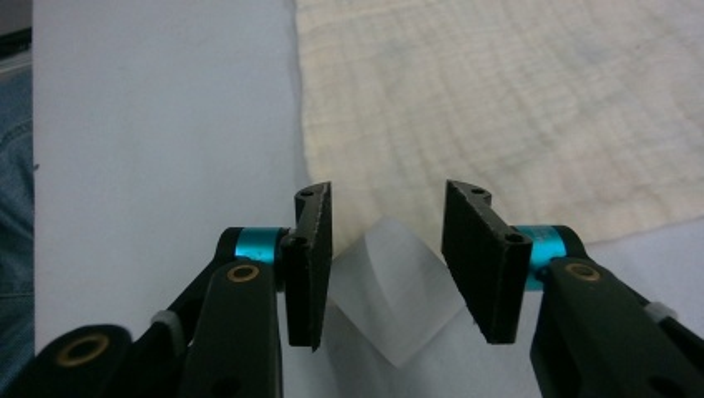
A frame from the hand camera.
### Measure how far the point at (x=336, y=111) and the point at (x=261, y=43) are from each other. I need it in cm.
Roughly 5.8 centimeters.

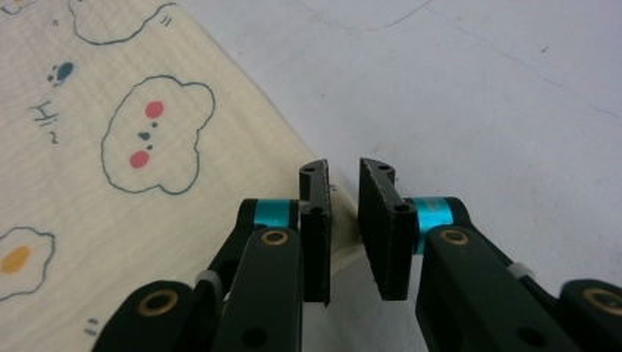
### Measure how far the point at (x=565, y=53) and the point at (x=101, y=154) are from each other. I need it in cm.
Roughly 19.9 centimeters.

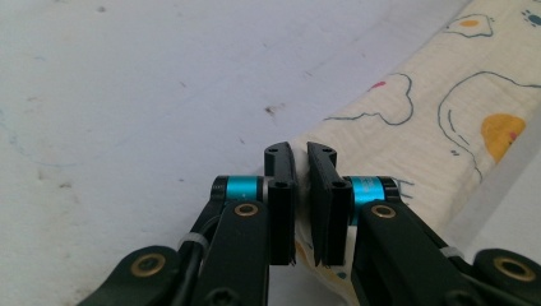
### Measure how far the point at (x=249, y=19) and the point at (x=509, y=291) are from each other. I need it in cm.
Roughly 21.5 centimeters.

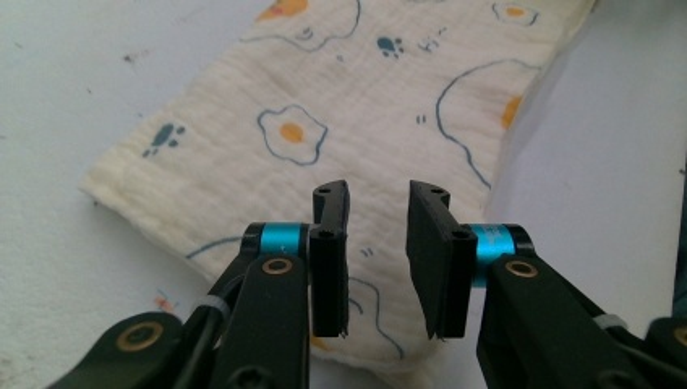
### Measure how far the point at (x=462, y=359) and the point at (x=320, y=132) are from each other. I need it in cm.
Roughly 10.3 centimeters.

